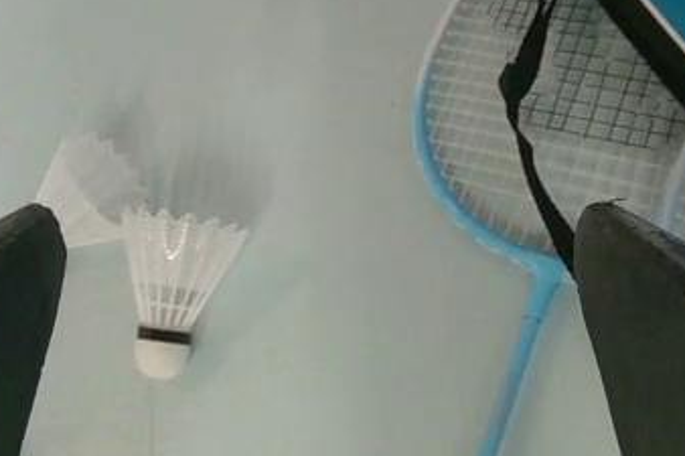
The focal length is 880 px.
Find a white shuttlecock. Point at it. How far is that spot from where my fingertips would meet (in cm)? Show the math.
Where the fingertips would meet: pixel (313, 222), depth ≈ 14.9 cm
White shuttlecock: pixel (181, 248), depth ≈ 41.1 cm
Forward = object depth − fingertip depth = 41.1 − 14.9 = 26.2 cm
Right of the fingertips ≈ -6.3 cm
Down from the fingertips ≈ 4.4 cm
Total distance = √(forward² + right² + down²) = √(26.2² + (-6.3)² + 4.4²) = 27.3 cm
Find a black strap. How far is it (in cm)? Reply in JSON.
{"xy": [521, 69], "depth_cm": 43.4}
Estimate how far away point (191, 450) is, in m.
0.403
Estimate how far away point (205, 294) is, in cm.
42.4
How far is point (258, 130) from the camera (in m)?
0.491
